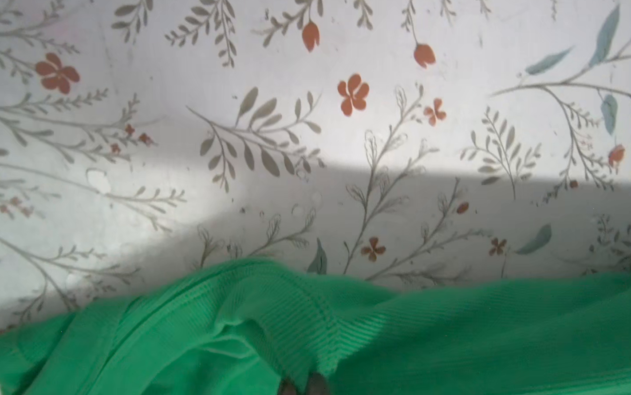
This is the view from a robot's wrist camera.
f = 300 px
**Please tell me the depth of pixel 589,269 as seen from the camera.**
8.2 in.

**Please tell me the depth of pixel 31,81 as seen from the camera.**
4.8 in.

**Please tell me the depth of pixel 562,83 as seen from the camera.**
6.7 in.

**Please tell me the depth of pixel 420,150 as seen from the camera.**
6.4 in.

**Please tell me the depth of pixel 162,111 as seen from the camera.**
5.3 in.

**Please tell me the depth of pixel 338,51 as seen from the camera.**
5.7 in.

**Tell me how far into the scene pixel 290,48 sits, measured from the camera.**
5.5 in.

